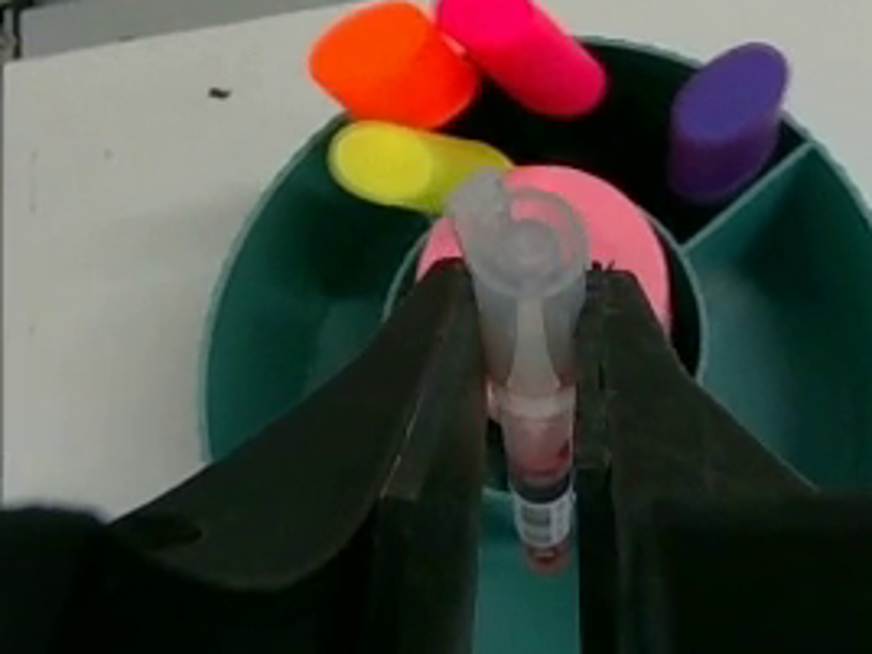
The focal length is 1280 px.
<question>Jaw opening for the purple highlighter, in meters?</question>
<answer>0.021 metres</answer>
<question>What's the distance between the pink tube at (489, 17) and the purple highlighter at (727, 109), in meters?</question>
<answer>0.052 metres</answer>
<question>Find the distance between the pink tube at (489, 17) and the camera. (in meters)</question>
<answer>0.256 metres</answer>
